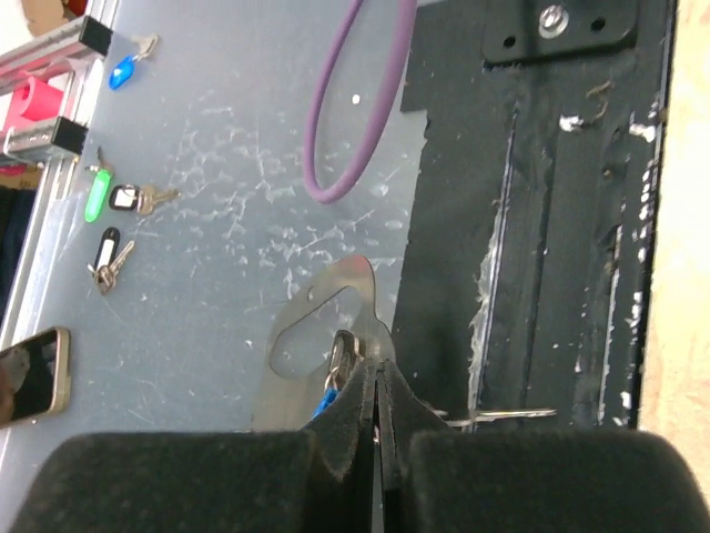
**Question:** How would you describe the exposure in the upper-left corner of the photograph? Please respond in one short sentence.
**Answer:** The upper-left corner is very bright and appears overexposed.

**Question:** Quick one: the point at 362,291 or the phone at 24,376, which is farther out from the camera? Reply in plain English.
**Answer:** The phone at 24,376.

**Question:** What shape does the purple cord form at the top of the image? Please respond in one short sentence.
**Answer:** The purple cord forms a narrow, U-shaped loop.

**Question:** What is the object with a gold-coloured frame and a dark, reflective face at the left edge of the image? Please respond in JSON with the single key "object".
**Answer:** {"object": "phone"}

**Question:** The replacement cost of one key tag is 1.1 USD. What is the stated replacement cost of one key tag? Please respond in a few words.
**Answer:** 1.1 USD

